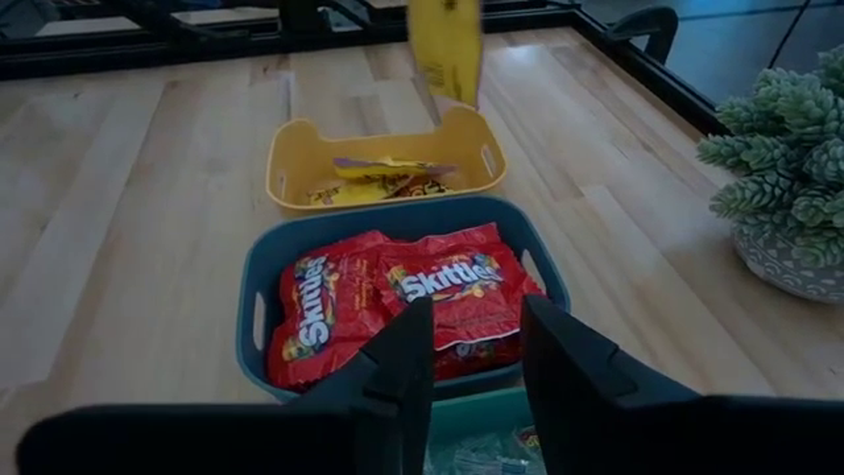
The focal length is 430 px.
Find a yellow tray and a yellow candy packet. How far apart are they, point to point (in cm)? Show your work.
Yellow tray: pixel (462, 144), depth ~ 33.6 cm
Yellow candy packet: pixel (350, 169), depth ~ 33.9 cm
Offset across the image ~ 9.0 cm
Depth offset = 33.9 - 33.6 = 0.3 cm
Straight-line distance = sqrt(offset across the image**2 + depth offset**2) = sqrt(9.0**2 + 0.3**2) = 9.0 cm
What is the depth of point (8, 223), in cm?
32.6
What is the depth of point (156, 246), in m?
0.31
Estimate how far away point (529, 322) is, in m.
0.09
